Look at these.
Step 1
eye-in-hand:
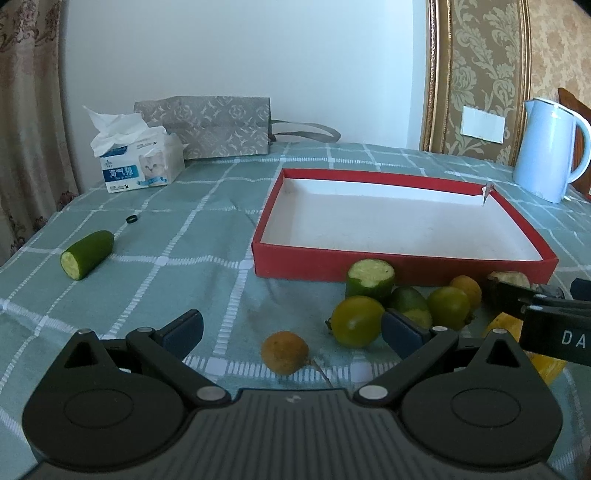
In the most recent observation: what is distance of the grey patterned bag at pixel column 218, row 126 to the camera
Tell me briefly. Its depth is about 49.1 centimetres.
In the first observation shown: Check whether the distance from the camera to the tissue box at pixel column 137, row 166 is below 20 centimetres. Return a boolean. false
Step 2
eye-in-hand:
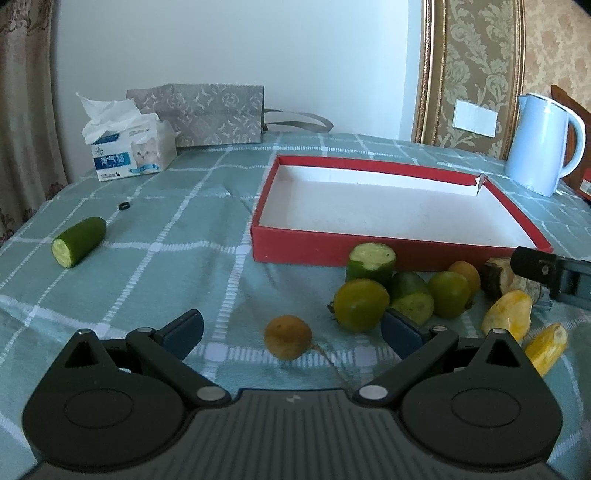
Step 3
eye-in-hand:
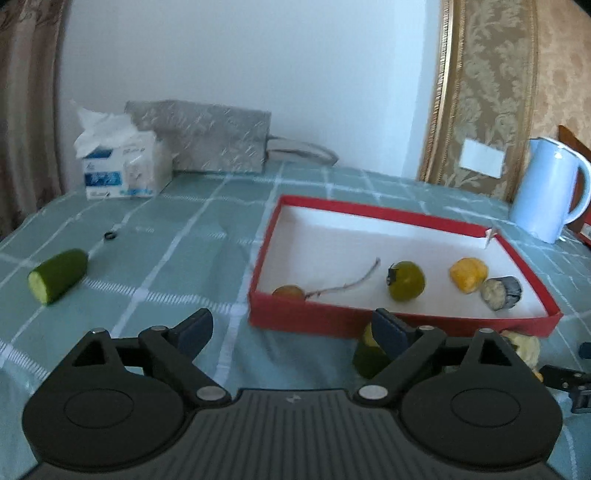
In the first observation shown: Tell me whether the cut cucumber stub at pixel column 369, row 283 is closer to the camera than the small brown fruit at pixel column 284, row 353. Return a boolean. false
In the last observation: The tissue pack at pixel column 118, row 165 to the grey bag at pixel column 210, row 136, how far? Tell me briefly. Roughly 18.0 centimetres.
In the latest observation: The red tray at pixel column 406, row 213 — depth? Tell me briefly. Maybe 33.5 centimetres.
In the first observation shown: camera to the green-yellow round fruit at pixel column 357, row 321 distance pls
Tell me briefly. That's 15.8 centimetres.
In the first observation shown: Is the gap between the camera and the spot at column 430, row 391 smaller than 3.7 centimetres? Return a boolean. false
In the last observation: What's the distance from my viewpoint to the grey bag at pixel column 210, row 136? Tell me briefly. It's about 45.5 centimetres away.
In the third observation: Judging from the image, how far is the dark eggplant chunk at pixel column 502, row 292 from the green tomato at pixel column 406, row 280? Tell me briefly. They're about 11.4 centimetres apart.
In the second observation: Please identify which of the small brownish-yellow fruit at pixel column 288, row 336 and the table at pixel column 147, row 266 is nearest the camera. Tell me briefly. Going with the small brownish-yellow fruit.
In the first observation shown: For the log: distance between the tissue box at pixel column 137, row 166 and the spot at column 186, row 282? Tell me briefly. About 27.9 centimetres, straight-line.
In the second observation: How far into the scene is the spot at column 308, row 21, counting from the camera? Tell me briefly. The spot at column 308, row 21 sits about 58.8 centimetres away.
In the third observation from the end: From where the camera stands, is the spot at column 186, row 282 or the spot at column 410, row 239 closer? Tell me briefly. That would be the spot at column 186, row 282.
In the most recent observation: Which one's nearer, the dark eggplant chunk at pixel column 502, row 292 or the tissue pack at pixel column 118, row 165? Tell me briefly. The dark eggplant chunk is the nearer one.
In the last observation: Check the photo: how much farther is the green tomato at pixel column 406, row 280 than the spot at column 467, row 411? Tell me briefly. The green tomato at pixel column 406, row 280 is farther by 17.3 centimetres.
